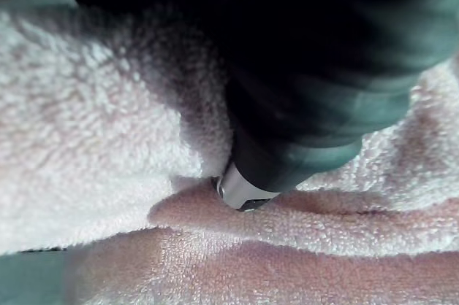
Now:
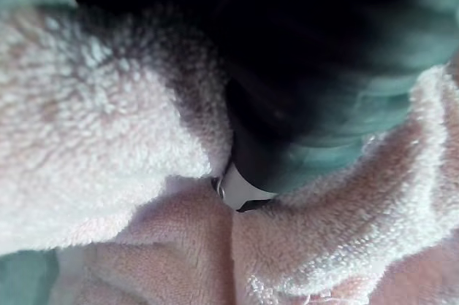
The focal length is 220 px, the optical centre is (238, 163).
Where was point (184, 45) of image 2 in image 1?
on the gripper
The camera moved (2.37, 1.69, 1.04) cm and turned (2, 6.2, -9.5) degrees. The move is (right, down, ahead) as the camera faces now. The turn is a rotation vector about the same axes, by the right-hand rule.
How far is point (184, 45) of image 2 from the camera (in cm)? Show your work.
In image 1: it moves with the camera, so can't triangulate
Depth by eye ≈ 7.0 cm
